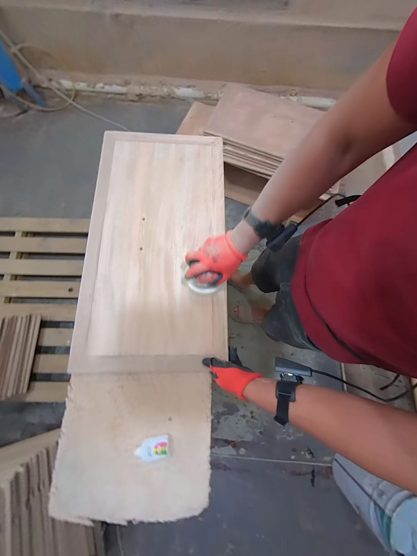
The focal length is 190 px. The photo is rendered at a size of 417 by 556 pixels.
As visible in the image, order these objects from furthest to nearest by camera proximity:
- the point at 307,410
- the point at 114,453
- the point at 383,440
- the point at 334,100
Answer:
the point at 334,100 > the point at 114,453 > the point at 307,410 > the point at 383,440

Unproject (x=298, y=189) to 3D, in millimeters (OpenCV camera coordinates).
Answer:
(154, -150, 323)

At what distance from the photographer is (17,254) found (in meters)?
1.236

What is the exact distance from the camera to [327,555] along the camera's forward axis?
0.990m

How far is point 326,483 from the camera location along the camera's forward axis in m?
1.059

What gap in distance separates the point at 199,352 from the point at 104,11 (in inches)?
88.28

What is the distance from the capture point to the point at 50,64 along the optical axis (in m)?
1.533

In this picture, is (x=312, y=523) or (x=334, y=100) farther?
(x=334, y=100)

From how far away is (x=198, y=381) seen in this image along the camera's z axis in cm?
48.7

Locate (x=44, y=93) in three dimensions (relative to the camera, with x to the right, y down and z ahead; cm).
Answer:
(-137.7, -154.7, 159.2)

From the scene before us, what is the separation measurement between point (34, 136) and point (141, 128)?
31.80 inches

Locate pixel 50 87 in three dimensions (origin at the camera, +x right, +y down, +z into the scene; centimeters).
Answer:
(-126.0, -152.0, 151.2)

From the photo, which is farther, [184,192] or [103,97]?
[103,97]

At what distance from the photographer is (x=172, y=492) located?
1.427 ft

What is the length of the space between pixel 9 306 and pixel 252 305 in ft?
4.876

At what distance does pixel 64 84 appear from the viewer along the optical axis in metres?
1.587

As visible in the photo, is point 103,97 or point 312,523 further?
point 103,97

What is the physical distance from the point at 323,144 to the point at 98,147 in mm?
1774

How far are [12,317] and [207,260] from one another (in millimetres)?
1166

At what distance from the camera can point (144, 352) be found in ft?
1.577

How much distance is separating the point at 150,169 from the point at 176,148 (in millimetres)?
117

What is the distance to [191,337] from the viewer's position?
50.5 centimetres

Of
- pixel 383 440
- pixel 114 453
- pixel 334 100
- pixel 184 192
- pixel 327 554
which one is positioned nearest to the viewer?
pixel 383 440
